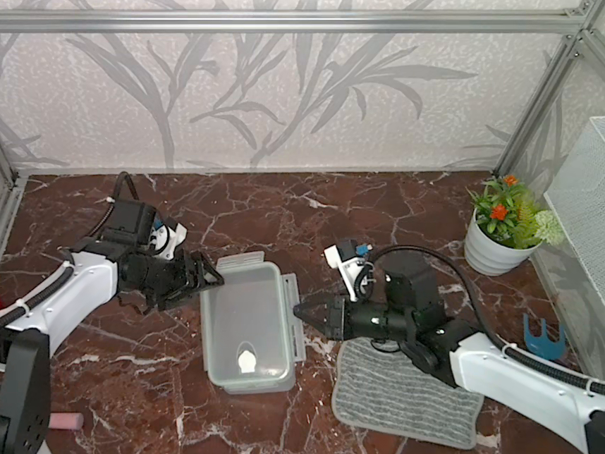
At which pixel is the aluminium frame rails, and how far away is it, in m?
(578, 22), 0.952 m
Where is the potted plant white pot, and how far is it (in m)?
(484, 254), 0.990 m
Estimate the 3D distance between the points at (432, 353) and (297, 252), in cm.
46.8
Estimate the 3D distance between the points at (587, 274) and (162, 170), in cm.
87.6
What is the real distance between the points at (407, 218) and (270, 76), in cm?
43.2
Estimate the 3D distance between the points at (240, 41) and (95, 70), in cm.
30.3
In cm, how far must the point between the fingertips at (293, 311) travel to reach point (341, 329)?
11.0
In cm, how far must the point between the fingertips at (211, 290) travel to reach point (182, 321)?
13.1
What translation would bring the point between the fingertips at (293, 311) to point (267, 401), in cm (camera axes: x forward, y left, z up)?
5.9, 3.8, -16.5
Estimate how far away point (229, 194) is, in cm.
119.3
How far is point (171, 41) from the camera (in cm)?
101.2
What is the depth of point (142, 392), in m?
0.90
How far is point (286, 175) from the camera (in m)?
1.23
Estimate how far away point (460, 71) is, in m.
1.07
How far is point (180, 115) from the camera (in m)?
1.15
